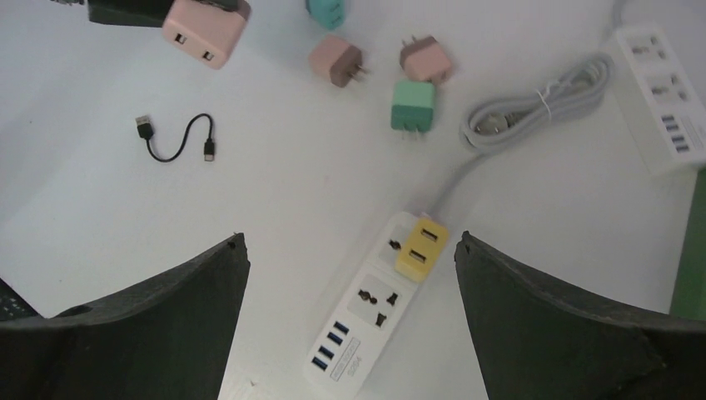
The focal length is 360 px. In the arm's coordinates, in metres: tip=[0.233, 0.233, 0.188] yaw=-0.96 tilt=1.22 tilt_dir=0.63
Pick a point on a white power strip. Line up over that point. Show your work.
White power strip: pixel (367, 320)
Where the gripper would land: (363, 281)
Error right in the picture ≈ 0.003 m
Error up in the picture ≈ -0.030 m
Picture right, in the arm's axes = (cos(yaw), sin(yaw)) = (cos(-0.96), sin(-0.96)) = (0.574, -0.819)
Picture up, in the arm's axes = (-sin(yaw), cos(yaw)) = (0.819, 0.574)
Move = error right × picture right + error up × picture up = 0.003 × (0.574, -0.819) + (-0.030) × (0.819, 0.574) = (-0.023, -0.020) m
New position = tip + move = (0.233, 0.233) + (-0.023, -0.020) = (0.210, 0.213) m
Distance to move = √((-0.023)² + (-0.020)²) = 0.030 m
Already lined up (within 0.02 m)? 0.030 ≥ 0.02, so no
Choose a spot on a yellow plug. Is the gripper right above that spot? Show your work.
Yellow plug: pixel (420, 247)
Where the gripper would land: (363, 281)
Error right in the picture ≈ 0.043 m
Error up in the picture ≈ 0.020 m
Picture right, in the arm's axes = (cos(yaw), sin(yaw)) = (cos(-0.96), sin(-0.96)) = (0.574, -0.819)
Picture up, in the arm's axes = (-sin(yaw), cos(yaw)) = (0.819, 0.574)
Move = error right × picture right + error up × picture up = 0.043 × (0.574, -0.819) + 0.020 × (0.819, 0.574) = (0.041, -0.024) m
New position = tip + move = (0.233, 0.233) + (0.041, -0.024) = (0.274, 0.209) m
Distance to move = √(0.041² + (-0.024)²) = 0.048 m
Lined up (within 0.02 m)? 0.048 ≥ 0.02, so no
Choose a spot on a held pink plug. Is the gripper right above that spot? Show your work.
Held pink plug: pixel (206, 28)
Where the gripper would land: (363, 281)
Error right in the picture ≈ -0.095 m
Error up in the picture ≈ 0.142 m
Picture right, in the arm's axes = (cos(yaw), sin(yaw)) = (cos(-0.96), sin(-0.96)) = (0.574, -0.819)
Picture up, in the arm's axes = (-sin(yaw), cos(yaw)) = (0.819, 0.574)
Move = error right × picture right + error up × picture up = -0.095 × (0.574, -0.819) + 0.142 × (0.819, 0.574) = (0.062, 0.159) m
New position = tip + move = (0.233, 0.233) + (0.062, 0.159) = (0.295, 0.392) m
Distance to move = √(0.062² + 0.159²) = 0.171 m
Lined up (within 0.02 m)? 0.171 ≥ 0.02, so no
